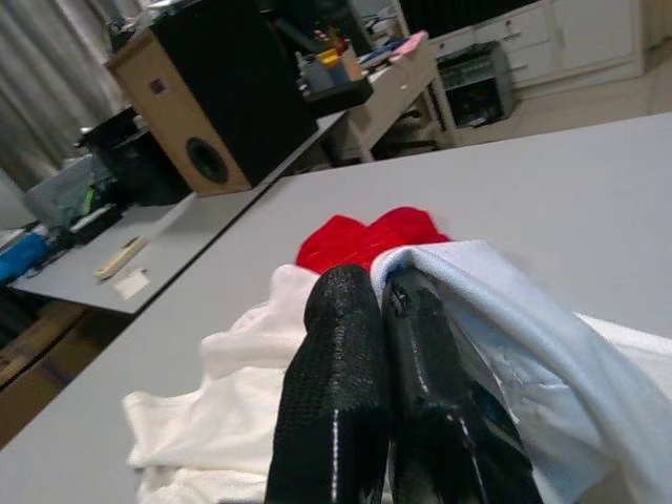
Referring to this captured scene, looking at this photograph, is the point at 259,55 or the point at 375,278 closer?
the point at 375,278

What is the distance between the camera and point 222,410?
12.70 inches

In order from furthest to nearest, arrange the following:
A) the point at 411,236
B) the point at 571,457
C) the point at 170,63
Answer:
the point at 170,63
the point at 411,236
the point at 571,457

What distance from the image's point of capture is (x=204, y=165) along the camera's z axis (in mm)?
894

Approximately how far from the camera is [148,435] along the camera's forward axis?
36.3 cm

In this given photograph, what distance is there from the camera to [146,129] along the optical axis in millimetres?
977

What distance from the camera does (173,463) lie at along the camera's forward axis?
295 millimetres

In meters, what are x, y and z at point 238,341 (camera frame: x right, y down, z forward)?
(-0.094, 0.082, 0.401)

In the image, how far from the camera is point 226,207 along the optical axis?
0.863 m

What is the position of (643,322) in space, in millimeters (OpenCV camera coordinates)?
(205, 46, 286)

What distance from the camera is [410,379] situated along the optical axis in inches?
2.38

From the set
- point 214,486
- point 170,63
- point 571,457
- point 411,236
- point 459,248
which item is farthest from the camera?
point 170,63

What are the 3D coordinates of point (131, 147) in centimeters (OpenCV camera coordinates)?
(-47.7, -24.5, 97.3)

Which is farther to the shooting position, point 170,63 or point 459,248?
point 170,63

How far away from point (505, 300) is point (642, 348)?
0.250m

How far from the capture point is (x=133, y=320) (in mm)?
682

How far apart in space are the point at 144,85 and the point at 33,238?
2.232ft

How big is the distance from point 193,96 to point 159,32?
0.113 m

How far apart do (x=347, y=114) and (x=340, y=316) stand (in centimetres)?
105.0

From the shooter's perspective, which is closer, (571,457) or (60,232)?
(571,457)

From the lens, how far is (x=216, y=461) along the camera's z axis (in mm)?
269

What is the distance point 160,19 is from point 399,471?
2.779ft

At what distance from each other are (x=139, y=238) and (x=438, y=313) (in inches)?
37.16
